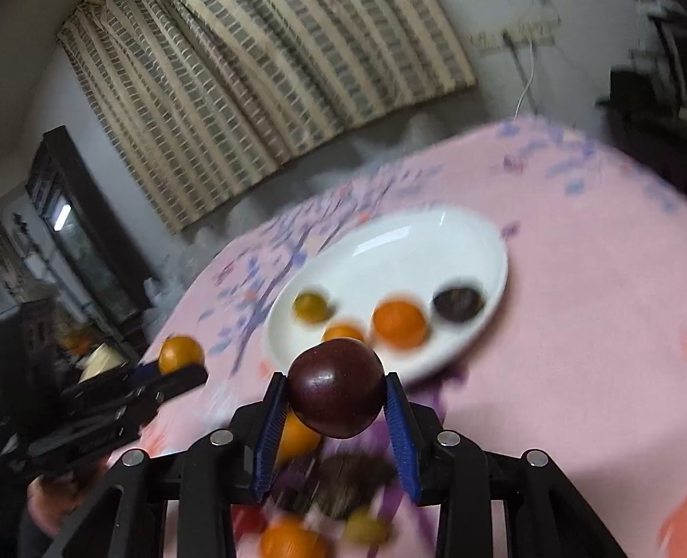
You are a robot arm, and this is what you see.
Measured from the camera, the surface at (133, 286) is 140.8 cm away.
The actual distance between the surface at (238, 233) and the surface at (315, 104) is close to 71.8 cm.
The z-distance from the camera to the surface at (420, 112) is 95.5 cm.
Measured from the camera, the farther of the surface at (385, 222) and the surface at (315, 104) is the surface at (315, 104).
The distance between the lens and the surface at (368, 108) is 89.6 cm.
